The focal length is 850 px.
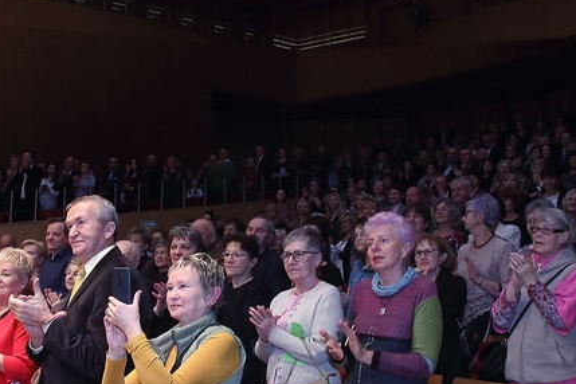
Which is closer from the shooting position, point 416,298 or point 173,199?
point 416,298

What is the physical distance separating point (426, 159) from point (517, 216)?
4.60m

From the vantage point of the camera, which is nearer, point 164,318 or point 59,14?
point 164,318

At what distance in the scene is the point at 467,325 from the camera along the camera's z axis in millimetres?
3672

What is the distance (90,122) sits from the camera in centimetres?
1197

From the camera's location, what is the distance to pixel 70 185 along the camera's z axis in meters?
9.67

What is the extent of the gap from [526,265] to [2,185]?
7.79 meters

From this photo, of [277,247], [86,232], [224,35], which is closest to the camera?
[86,232]

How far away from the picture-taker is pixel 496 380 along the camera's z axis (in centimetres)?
314

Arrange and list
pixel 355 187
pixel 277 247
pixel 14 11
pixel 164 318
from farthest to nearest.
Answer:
pixel 14 11 → pixel 355 187 → pixel 277 247 → pixel 164 318

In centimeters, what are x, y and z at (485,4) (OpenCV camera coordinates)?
(294, -279, 1303)

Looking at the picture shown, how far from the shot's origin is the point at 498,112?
1370 cm

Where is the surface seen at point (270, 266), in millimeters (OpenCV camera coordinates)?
(-79, 337, 3808)

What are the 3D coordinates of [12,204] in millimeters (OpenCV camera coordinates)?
(-3039, 138, 9171)

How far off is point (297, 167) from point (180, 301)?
9.09m

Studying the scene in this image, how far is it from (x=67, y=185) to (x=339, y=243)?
4.78 metres

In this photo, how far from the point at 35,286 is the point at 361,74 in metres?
11.3

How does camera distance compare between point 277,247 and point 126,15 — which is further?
point 126,15

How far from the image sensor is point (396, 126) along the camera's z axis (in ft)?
49.7

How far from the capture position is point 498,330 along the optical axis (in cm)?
297

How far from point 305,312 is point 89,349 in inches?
29.8

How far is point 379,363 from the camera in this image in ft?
7.61

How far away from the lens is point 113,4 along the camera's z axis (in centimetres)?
1257
